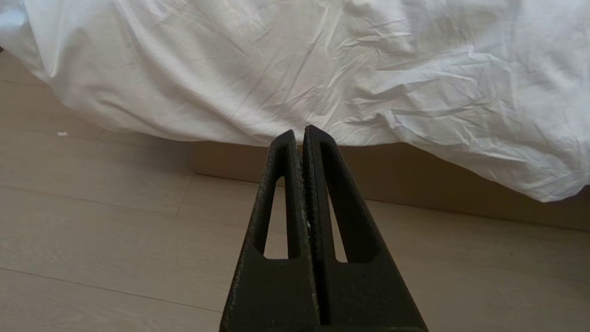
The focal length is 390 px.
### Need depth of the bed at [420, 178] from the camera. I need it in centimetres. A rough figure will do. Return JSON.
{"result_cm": 87}

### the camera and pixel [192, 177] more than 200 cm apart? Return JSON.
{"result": false}

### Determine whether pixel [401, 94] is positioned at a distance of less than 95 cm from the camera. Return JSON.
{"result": true}

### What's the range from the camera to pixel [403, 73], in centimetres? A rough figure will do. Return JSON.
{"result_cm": 54}

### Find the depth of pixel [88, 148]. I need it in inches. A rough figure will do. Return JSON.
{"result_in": 40}

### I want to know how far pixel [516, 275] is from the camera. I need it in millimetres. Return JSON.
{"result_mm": 832}

